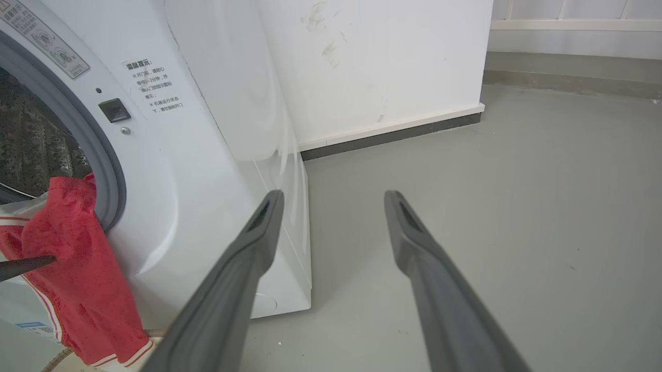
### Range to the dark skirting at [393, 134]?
about 38.4 inches

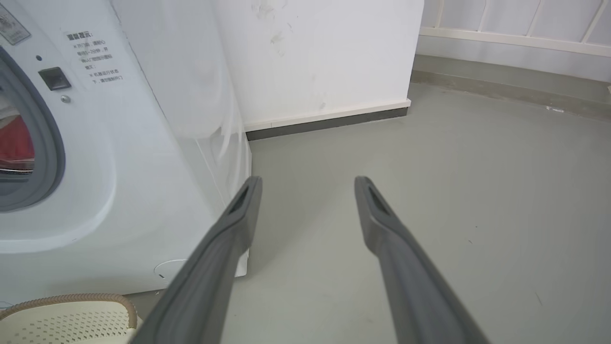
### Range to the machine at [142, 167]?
about 12.1 inches

